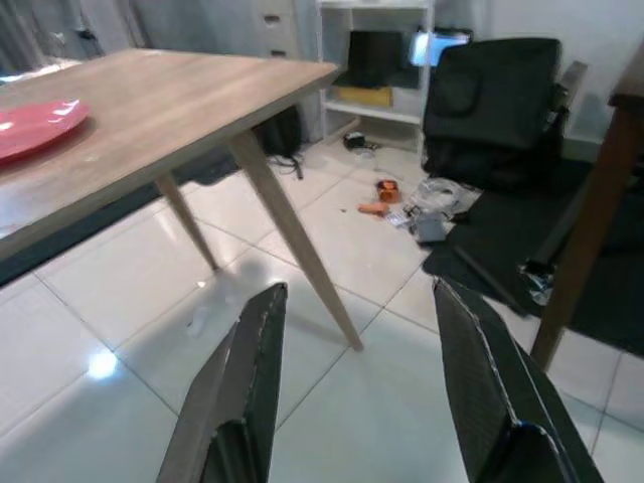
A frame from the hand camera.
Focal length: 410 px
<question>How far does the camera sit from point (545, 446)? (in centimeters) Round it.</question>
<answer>6 cm.</answer>
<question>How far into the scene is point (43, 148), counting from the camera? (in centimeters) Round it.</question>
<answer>51 cm.</answer>
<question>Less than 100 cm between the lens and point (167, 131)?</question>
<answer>Yes.</answer>
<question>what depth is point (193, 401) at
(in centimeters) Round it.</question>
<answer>7 cm.</answer>
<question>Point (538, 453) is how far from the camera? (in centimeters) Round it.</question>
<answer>7 cm.</answer>
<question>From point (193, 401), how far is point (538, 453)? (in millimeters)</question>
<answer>60 mm.</answer>
